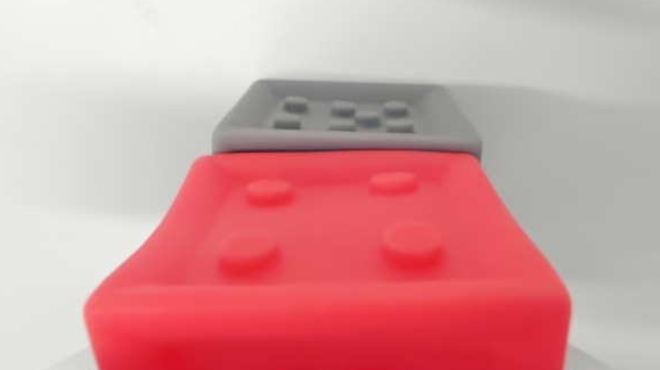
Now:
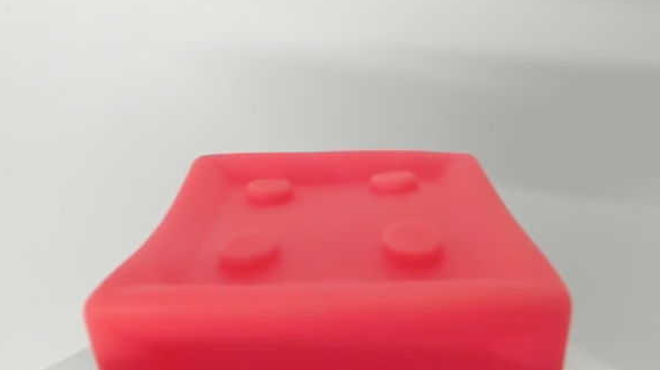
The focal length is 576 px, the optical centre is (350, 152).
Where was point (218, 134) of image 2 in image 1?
out of view
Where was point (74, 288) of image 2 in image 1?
out of view
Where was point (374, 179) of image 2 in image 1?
moved
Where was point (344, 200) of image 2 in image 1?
moved
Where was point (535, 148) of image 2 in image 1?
out of view
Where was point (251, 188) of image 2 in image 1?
moved
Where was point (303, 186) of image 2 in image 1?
moved
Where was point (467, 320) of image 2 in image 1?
moved
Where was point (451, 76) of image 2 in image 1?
out of view
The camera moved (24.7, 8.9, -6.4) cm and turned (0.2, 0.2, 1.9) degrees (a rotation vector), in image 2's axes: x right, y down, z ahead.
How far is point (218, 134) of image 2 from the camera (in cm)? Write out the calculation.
Match in image 1: out of view, so can't triangulate
Depth by eye ≈ 25.8 cm
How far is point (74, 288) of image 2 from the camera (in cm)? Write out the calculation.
Match in image 1: out of view, so can't triangulate
Depth by eye ≈ 28.0 cm
